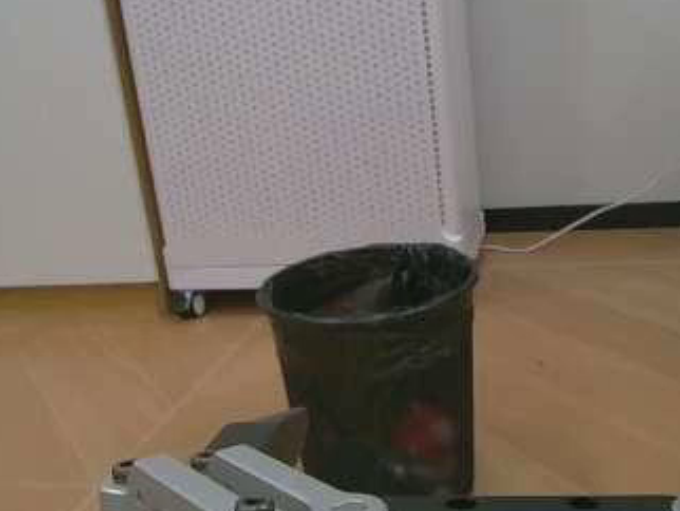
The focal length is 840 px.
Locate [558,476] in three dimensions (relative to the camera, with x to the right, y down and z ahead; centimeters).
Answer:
(25.5, 25.9, 95.3)

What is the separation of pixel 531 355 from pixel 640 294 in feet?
1.017

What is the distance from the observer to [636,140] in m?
1.745

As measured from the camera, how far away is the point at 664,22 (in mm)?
1651

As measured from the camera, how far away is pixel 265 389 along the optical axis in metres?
1.284

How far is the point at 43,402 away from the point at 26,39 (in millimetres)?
630

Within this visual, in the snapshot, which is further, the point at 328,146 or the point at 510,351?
the point at 328,146

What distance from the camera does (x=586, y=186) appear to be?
5.941 ft

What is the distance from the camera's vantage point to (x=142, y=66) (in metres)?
1.486

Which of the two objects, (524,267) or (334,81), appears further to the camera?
(524,267)

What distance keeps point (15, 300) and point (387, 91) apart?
94.0cm

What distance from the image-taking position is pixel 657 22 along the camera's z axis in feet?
5.429

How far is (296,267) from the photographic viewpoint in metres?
0.971

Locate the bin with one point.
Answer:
(370, 368)

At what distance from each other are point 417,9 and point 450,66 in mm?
123

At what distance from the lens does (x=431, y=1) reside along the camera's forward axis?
4.299 ft

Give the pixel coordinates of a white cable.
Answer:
(598, 212)

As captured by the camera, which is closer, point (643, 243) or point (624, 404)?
point (624, 404)

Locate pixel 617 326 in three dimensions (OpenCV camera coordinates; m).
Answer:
(0.457, 0.118, 1.325)
